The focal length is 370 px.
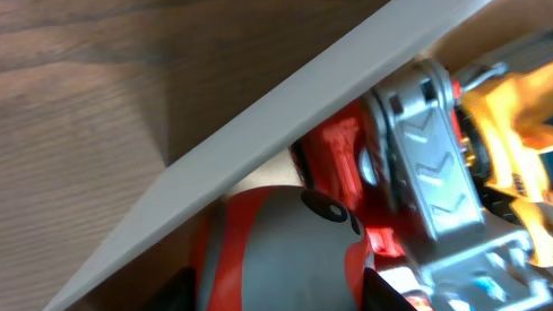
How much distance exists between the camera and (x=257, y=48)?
15.8cm

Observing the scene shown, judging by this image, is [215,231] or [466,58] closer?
[215,231]

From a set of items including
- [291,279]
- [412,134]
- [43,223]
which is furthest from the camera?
[43,223]

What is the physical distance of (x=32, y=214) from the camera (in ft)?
0.570

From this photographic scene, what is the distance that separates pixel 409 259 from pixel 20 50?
173 mm

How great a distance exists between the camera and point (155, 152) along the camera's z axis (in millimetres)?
168

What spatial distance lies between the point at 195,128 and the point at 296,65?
54 millimetres

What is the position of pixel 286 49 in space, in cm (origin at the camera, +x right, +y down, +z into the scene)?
(0.4, -4.6, 15.9)

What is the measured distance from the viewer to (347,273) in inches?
3.08

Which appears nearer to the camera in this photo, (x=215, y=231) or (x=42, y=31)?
(x=215, y=231)

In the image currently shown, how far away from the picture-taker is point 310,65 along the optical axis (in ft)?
0.477

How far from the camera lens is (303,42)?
0.159m

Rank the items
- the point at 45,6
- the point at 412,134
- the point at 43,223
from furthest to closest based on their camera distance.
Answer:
the point at 43,223
the point at 45,6
the point at 412,134

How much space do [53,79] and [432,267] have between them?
0.165 m

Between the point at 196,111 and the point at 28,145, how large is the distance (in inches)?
3.10

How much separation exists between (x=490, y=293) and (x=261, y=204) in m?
0.080

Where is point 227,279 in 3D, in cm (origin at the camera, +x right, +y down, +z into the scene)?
(-1.0, 2.5, 7.3)

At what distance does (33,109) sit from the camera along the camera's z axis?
0.161m

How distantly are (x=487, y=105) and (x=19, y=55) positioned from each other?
0.595 feet

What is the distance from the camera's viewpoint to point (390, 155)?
0.108 metres

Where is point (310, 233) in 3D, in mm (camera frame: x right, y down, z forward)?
(7, 17, 80)

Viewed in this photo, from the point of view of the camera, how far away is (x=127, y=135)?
0.166 meters

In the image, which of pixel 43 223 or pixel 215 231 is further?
pixel 43 223
